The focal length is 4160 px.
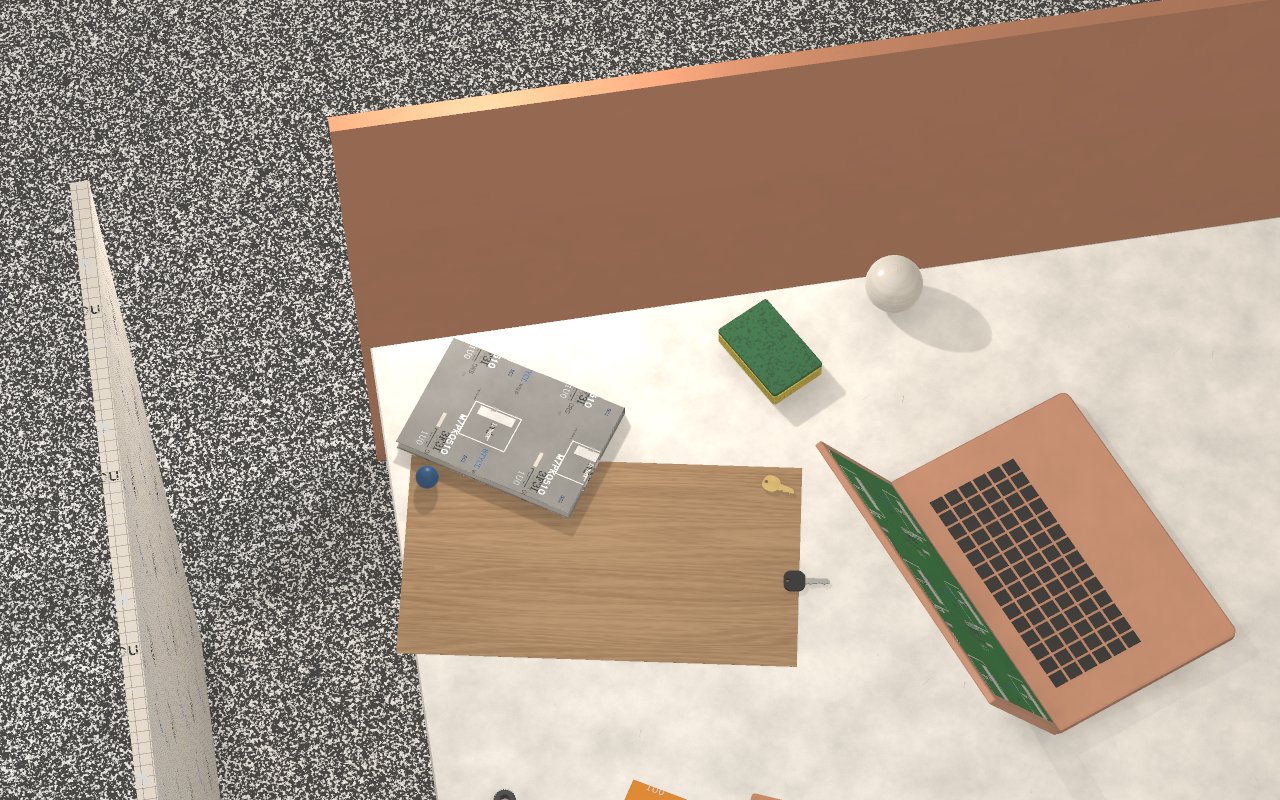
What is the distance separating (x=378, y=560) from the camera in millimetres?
5462

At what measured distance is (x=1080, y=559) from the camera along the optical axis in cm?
463.7

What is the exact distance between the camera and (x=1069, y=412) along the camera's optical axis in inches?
186.07

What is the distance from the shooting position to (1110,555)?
4.640 meters

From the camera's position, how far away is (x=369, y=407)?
5.570m

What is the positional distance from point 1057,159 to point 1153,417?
504 mm

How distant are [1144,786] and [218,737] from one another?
1366 millimetres

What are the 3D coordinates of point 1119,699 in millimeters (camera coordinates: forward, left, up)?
(4562, -525, -328)

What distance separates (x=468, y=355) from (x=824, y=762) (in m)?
0.639

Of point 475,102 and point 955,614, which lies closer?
point 955,614

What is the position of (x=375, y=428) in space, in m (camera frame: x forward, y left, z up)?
(5.451, 0.346, -0.037)

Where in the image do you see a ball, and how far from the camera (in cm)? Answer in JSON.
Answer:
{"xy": [894, 284], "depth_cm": 475.0}

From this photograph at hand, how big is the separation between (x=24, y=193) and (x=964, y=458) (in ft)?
5.359

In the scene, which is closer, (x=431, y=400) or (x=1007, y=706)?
(x=1007, y=706)

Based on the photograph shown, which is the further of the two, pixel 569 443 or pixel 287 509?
pixel 287 509

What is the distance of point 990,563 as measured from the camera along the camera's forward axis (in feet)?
15.213

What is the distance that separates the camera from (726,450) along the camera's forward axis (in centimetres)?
472.1

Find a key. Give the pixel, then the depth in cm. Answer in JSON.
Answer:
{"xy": [800, 581], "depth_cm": 463.9}

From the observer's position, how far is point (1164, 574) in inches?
182.21
